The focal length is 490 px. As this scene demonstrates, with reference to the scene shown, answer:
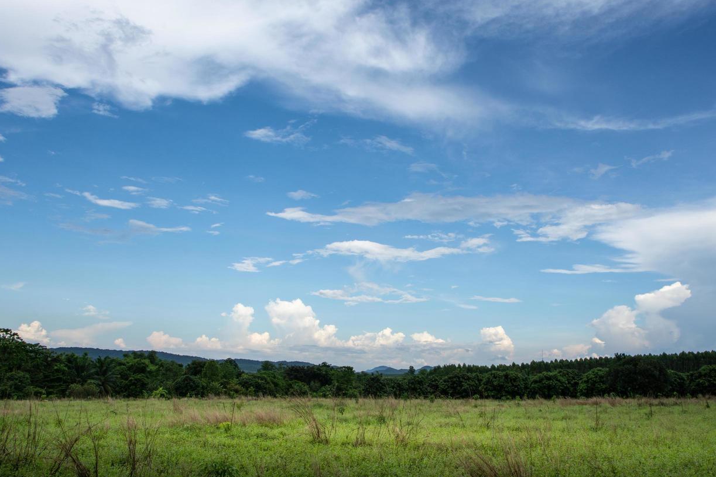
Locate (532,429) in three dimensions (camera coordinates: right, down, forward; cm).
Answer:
(509, 555, 1422)

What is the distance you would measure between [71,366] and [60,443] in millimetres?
57196

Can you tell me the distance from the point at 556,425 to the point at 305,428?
8299 millimetres

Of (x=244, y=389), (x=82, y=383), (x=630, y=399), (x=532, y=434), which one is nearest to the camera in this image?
(x=532, y=434)

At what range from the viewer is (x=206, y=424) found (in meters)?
14.8

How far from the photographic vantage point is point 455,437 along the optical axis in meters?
12.5

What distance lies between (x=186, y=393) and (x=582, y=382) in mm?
32115

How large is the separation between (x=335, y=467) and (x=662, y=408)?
797 inches

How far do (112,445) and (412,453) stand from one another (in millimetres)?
6667

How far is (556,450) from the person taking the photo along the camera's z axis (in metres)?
10.1

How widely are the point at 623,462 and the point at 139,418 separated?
1486 cm

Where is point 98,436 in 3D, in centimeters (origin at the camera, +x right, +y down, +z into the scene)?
(-562, 432, 1108)

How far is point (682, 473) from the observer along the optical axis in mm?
8404

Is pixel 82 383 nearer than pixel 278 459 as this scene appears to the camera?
No

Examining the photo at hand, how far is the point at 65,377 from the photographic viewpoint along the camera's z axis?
54719 millimetres

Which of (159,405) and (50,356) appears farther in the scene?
(50,356)

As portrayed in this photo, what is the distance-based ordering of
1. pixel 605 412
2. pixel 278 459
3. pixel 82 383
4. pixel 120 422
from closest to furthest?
pixel 278 459, pixel 120 422, pixel 605 412, pixel 82 383

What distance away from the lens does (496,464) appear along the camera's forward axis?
8225 millimetres

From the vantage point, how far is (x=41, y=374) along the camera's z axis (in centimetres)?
5212

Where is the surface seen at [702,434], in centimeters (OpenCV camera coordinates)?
(941, 536, 1314)

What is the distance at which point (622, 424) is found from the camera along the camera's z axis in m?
15.9

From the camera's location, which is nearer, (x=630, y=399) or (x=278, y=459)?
(x=278, y=459)

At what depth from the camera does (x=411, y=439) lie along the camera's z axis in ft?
38.5
